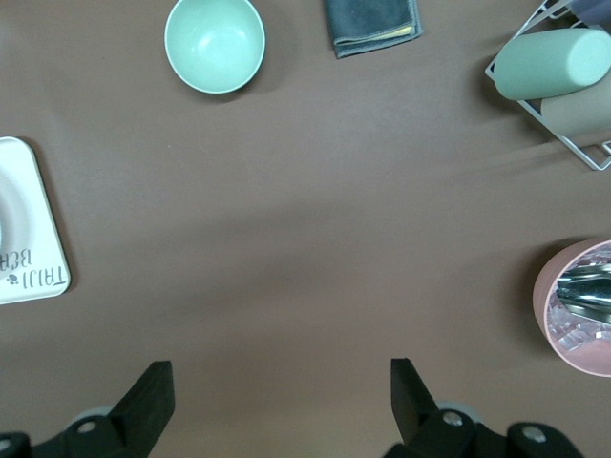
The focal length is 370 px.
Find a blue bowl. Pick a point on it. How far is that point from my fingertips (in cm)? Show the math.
Where the fingertips would meet: at (283, 365), depth ≈ 16.4 cm
Blue bowl: at (215, 37), depth ≈ 52.5 cm
Forward = object depth - fingertip depth = 52.5 - 16.4 = 36.1 cm
Right of the fingertips ≈ -12.2 cm
Down from the fingertips ≈ -33.6 cm
Distance = sqrt(forward^2 + right^2 + down^2) = sqrt(36.1^2 + (-12.2)^2 + (-33.6)^2) = 50.8 cm
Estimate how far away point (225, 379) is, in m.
0.639
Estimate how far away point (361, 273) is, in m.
0.591
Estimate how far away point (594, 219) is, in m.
0.554
